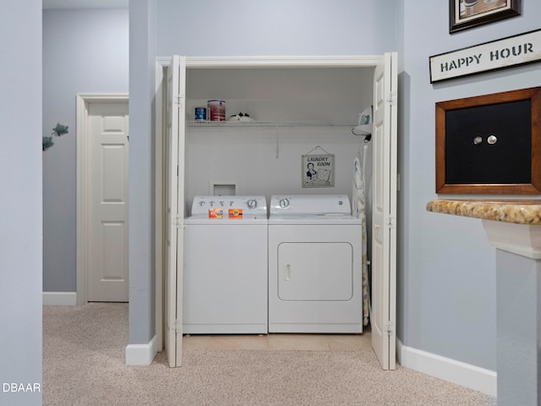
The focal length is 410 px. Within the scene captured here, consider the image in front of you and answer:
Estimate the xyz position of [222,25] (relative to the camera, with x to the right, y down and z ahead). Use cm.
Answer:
(-33, -121, 278)

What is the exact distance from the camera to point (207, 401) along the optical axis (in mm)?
2118

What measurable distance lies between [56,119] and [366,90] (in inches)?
113

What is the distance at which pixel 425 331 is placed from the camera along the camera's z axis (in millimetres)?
2459

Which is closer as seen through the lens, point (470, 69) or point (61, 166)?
point (470, 69)

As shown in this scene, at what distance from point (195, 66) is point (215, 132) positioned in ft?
3.49

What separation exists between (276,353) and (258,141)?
188 centimetres

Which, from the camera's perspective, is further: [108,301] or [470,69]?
[108,301]

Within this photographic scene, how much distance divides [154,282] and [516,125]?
228 centimetres

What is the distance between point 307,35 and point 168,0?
3.18ft

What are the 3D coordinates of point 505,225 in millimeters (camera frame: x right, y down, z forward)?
(508, 48, 888)

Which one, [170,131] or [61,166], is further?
[61,166]

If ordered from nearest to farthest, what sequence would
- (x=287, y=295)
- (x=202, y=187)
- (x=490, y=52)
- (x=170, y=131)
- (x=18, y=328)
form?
(x=18, y=328) → (x=490, y=52) → (x=170, y=131) → (x=287, y=295) → (x=202, y=187)

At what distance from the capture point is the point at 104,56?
3.76 meters

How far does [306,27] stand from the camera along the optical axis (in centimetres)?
278

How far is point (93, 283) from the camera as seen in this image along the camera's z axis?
12.9 ft

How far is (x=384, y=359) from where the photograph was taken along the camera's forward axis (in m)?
2.51

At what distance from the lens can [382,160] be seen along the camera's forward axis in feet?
8.25

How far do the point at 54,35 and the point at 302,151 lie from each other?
252 centimetres

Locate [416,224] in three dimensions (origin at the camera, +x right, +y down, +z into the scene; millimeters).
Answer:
(879, 129, 2469)

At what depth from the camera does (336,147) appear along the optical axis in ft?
12.4

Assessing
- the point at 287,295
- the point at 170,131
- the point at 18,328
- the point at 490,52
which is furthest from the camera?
the point at 287,295

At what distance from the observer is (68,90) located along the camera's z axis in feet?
12.4
